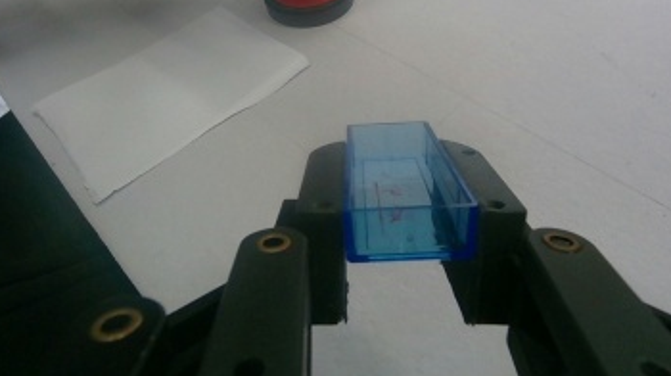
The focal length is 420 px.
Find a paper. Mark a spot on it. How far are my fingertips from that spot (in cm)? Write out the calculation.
Where the fingertips would meet: at (386, 184), depth ≈ 11.2 cm
Paper: at (133, 112), depth ≈ 26.6 cm
Ahead = object depth - fingertip depth = 26.6 - 11.2 = 15.4 cm
Right of the fingertips ≈ -15.0 cm
Down from the fingertips ≈ -3.5 cm
Straight-line distance = √(ahead² + right² + down²) = √(15.4² + (-15.0)² + (-3.5)²) = 21.8 cm
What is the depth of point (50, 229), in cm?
22.4
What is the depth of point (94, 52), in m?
0.31
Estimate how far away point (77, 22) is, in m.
0.33
